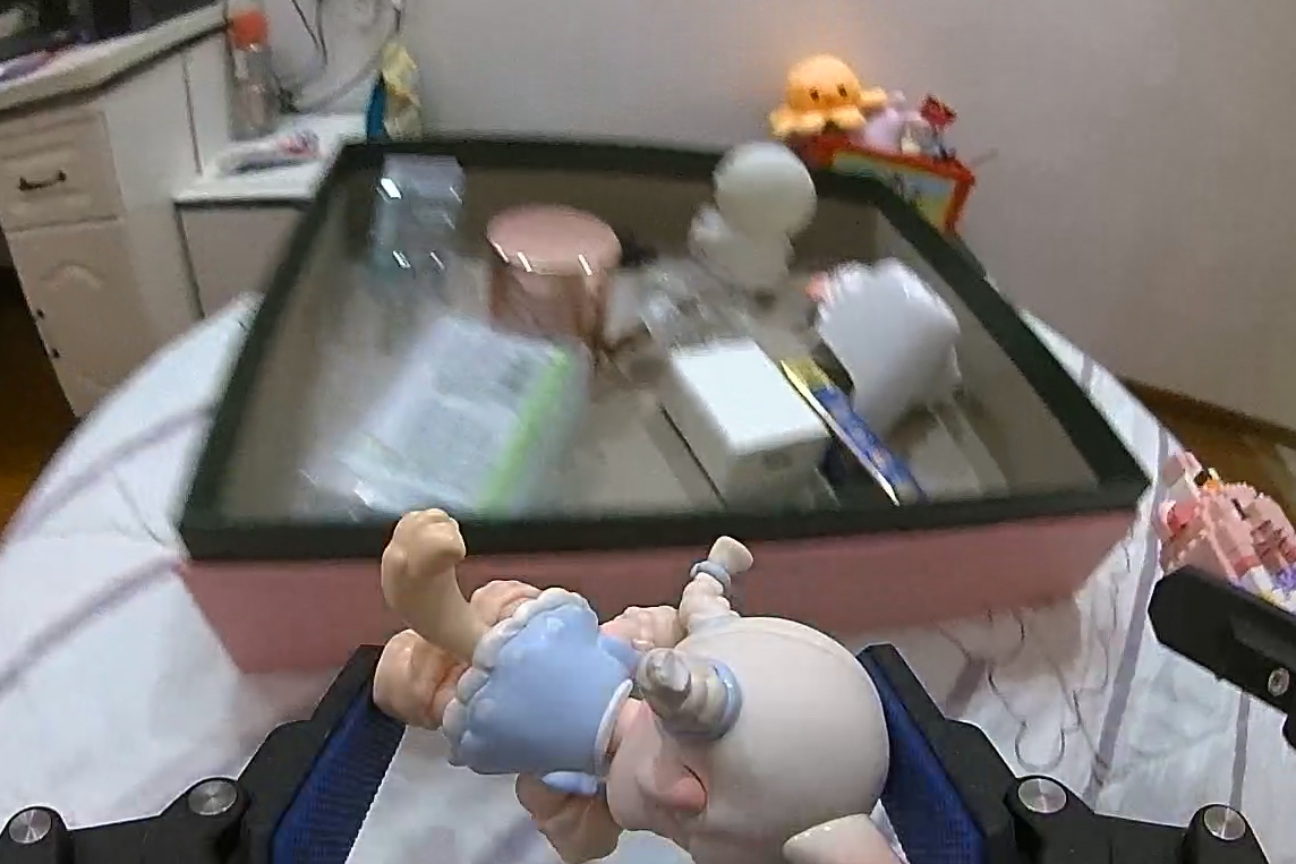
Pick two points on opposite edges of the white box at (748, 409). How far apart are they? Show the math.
Actual size ~ 4.3 cm
Opposite edges: (689, 449), (789, 382)
Apparent size = sqrt((789 - 689)**2 + (449 - 382)**2) = 120 px
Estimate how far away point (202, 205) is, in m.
0.958
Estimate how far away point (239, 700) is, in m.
0.155
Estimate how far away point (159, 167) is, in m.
0.879
